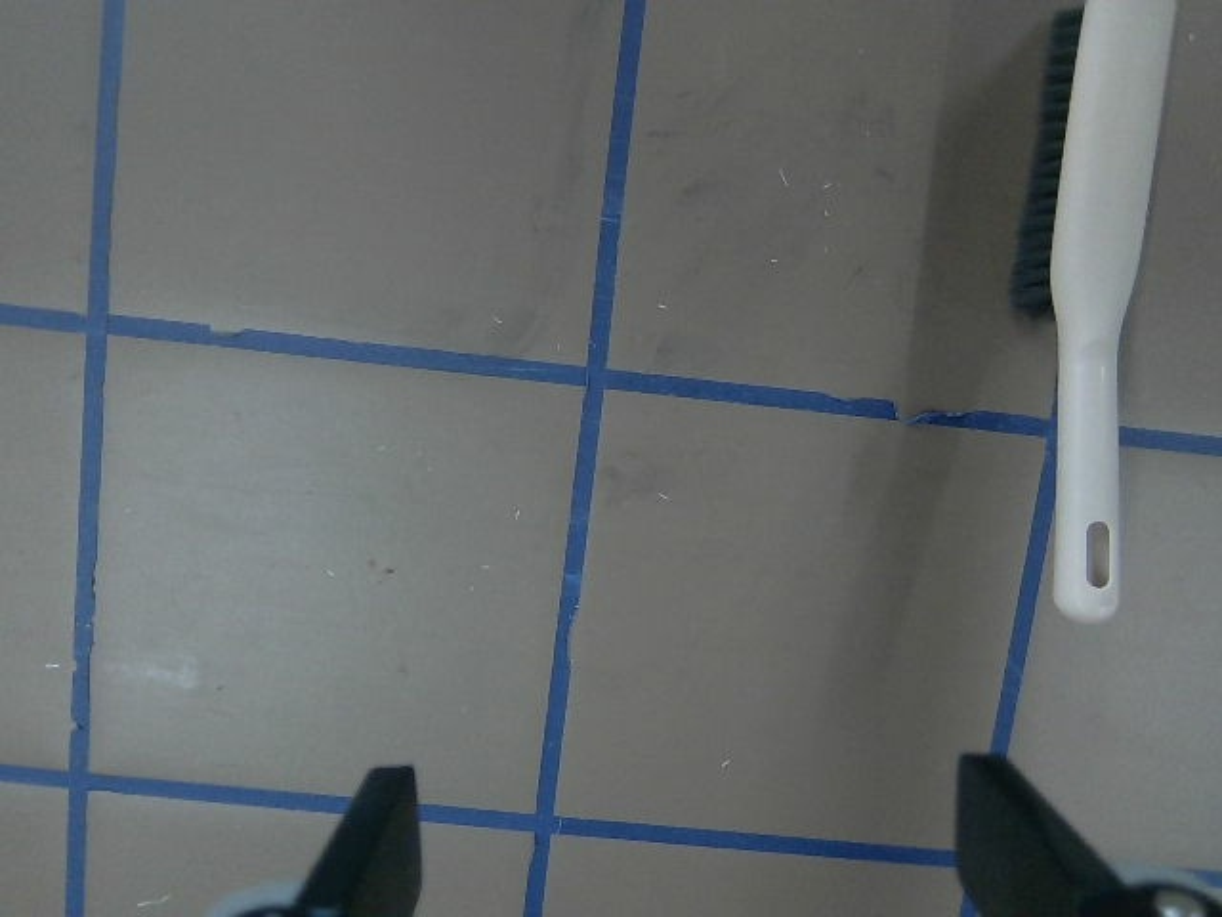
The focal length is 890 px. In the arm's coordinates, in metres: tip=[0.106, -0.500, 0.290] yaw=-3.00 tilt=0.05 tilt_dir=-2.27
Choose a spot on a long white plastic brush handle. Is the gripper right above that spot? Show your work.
Long white plastic brush handle: pixel (1127, 33)
Where the gripper would land: (621, 536)
Error right in the picture ≈ 0.215 m
Error up in the picture ≈ 0.217 m
Picture right, in the arm's axes = (cos(yaw), sin(yaw)) = (cos(-3.00), sin(-3.00)) = (-0.990, -0.141)
Picture up, in the arm's axes = (-sin(yaw), cos(yaw)) = (0.141, -0.990)
Move = error right × picture right + error up × picture up = 0.215 × (-0.990, -0.141) + 0.217 × (0.141, -0.990) = (-0.182, -0.245) m
Target = tip + move = (0.106, -0.500) + (-0.182, -0.245) = (-0.076, -0.745) m
Distance to move = √((-0.182)² + (-0.245)²) = 0.305 m
Lined up (within 0.02 m)? 0.305 ≥ 0.02, so no
